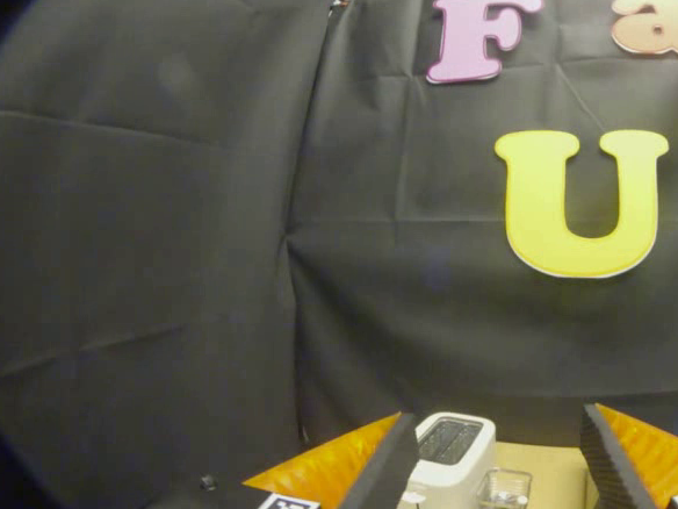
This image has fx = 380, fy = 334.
- the depth at the spot at <401, 105>?
- 83.5 cm
- Looking at this photo, would you say the spot at <331, 236> is nearer to the camera than the spot at <646, 492>?
- no
- If I drew a straight line from the spot at <401, 105> to the spot at <422, 120>, how long would it be?
- 8.0 cm
- Give me the range from the camera to the spot at <285, 160>.
- 89.6 cm
- Depth estimate for the spot at <332, 391>, please.
- 92.8 cm
